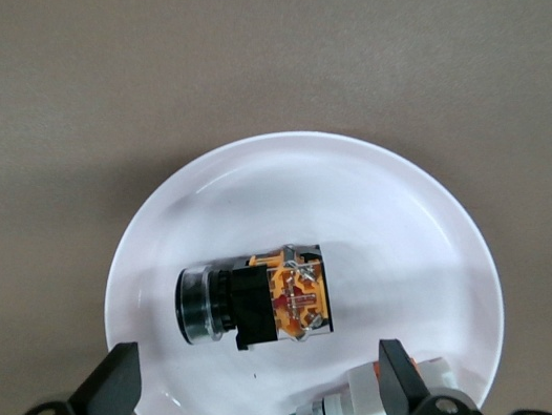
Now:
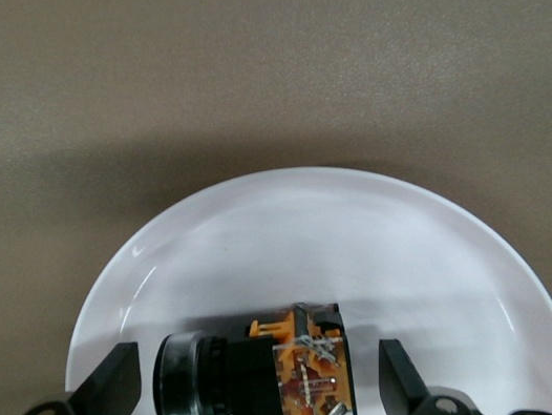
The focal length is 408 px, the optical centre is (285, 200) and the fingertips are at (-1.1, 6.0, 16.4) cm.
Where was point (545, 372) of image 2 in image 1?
[480, 295]
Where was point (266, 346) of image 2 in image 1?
[262, 271]
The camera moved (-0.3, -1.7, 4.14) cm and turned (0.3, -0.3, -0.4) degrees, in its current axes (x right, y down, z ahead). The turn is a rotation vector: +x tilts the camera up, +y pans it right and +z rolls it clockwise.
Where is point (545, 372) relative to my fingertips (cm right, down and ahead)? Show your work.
In image 1: (480, 295)
Lens distortion: small
Corrected for the turn = (480, 295) rotated by (-0.3, 0.3, 0.4) degrees = (482, 299)
Shift in y = 299 - 372 = -73 px
Pixels from centre = 299 - 200 = 99 px
Depth = (focal length · move down - pixels from centre · move ahead) / shift = (408 · (-1.7) - 99 · 4.14) / (-73) = (-693.6 - 409.86) / (-73) = -1103.46 / (-73) = 15.1 cm
Right of the camera ≈ 9.7 cm
Down from the camera ≈ 6.5 cm
From the fingertips = (right, down, depth) - fingertips = (9.7, 6.5, 15.1) - (-1.1, 6.0, 16.4) = (10.8, 0.5, -1.3) cm
Would closing now pinch that exact spot? no
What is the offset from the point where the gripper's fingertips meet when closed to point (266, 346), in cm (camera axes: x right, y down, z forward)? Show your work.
In image 1: (262, 271)
Lens distortion: small
Corrected for the turn = (262, 271) rotated by (-0.3, 0.3, 0.4) degrees = (264, 273)
Shift in y = 273 - 346 = -73 px
Pixels from centre = 273 - 200 = 73 px
Depth = (focal length · move down - pixels from centre · move ahead) / shift = (408 · (-1.7) - 73 · 4.14) / (-73) = (-693.6 - 302.22) / (-73) = -995.82 / (-73) = 13.6 cm
Right of the camera = (x - centre x) · depth / focal length = (266 - 285) · 13.6 / 408 = -0.6 cm
Down from the camera = (y - centre y) · depth / focal length = (346 - 200) · 13.6 / 408 = 4.9 cm
From the fingertips = (right, down, depth) - fingertips = (-0.6, 4.9, 13.6) - (-1.1, 6.0, 16.4) = (0.5, -1.1, -2.8) cm
Would closing now pinch that exact spot? maybe
